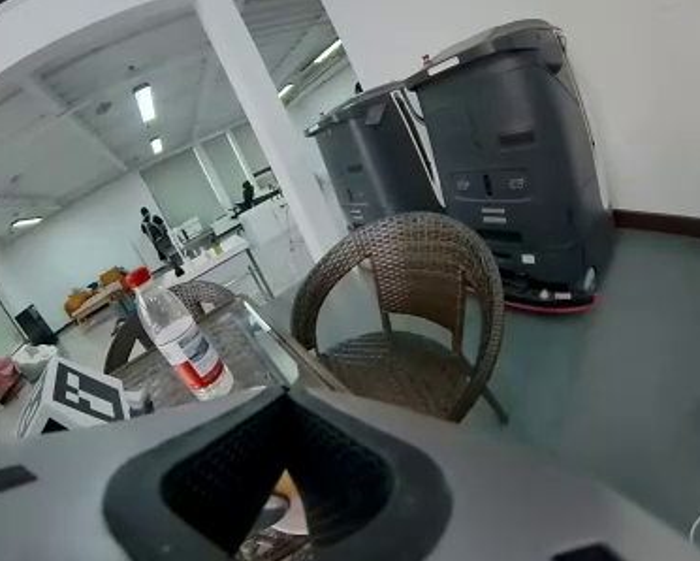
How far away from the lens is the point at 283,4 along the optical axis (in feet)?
7.076

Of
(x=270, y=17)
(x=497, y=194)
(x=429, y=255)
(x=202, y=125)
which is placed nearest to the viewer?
(x=429, y=255)

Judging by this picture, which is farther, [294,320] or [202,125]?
[202,125]

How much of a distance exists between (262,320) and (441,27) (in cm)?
187.6

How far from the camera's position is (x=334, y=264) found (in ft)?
2.600

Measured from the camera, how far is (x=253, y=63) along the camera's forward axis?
1535 mm

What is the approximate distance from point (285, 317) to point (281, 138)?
124.0cm

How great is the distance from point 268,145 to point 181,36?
171.6 centimetres

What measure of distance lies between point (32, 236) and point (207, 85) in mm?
4344

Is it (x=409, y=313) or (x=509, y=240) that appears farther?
(x=509, y=240)

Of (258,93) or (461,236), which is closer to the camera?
(461,236)

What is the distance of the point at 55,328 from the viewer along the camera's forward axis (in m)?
3.823

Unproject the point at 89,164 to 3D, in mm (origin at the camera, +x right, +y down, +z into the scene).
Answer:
(-4158, -1820, 3143)

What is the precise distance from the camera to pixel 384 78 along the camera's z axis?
1.835 meters

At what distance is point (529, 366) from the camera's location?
36.78 inches

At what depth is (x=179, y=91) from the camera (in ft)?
9.625

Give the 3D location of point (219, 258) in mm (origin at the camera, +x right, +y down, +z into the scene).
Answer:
(-929, -143, 1880)

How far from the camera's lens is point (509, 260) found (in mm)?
1121

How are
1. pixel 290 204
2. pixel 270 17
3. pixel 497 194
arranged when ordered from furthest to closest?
1. pixel 270 17
2. pixel 290 204
3. pixel 497 194

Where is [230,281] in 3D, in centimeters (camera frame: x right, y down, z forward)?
(-87.5, 2.0, 197.3)

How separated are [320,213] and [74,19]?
2207 mm

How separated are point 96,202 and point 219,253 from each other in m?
4.285

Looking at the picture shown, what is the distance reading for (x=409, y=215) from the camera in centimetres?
67.6
